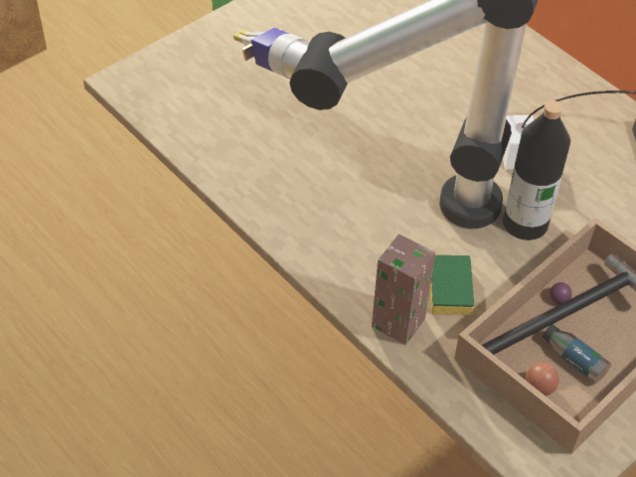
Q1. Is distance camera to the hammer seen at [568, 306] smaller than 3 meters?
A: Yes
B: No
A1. A

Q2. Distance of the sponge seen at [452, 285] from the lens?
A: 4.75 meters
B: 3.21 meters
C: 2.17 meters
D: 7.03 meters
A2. C

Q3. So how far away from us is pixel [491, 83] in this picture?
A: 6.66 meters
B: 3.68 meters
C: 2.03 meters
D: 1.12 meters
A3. C

